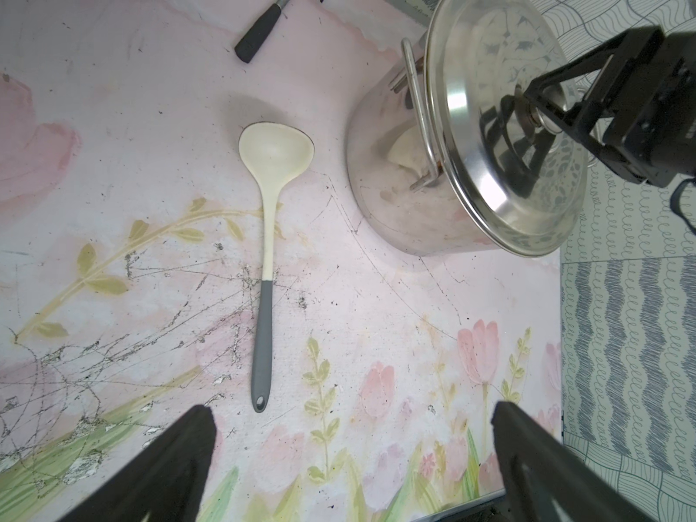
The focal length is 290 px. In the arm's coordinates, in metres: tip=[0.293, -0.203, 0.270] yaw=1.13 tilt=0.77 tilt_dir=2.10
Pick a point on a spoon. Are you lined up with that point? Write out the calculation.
Spoon: at (276, 149)
Going straight down, the gripper lands at: (239, 336)
Error right in the image ~ 0.024 m
Error up in the image ~ 0.189 m
Image right, in the arm's axes = (cos(yaw), sin(yaw)) = (cos(1.13), sin(1.13)) = (0.427, 0.904)
Image up, in the arm's axes = (-sin(yaw), cos(yaw)) = (-0.904, 0.427)
Move = error right * image right + error up * image up = 0.024 * (0.427, 0.904) + 0.189 * (-0.904, 0.427) = (-0.161, 0.102) m
Target = tip + move = (0.293, -0.203) + (-0.161, 0.102) = (0.132, -0.101) m
Distance to move = sqrt((-0.161)**2 + 0.102**2) = 0.191 m
Lined up (within 0.02 m)? 0.191 >= 0.02, so no
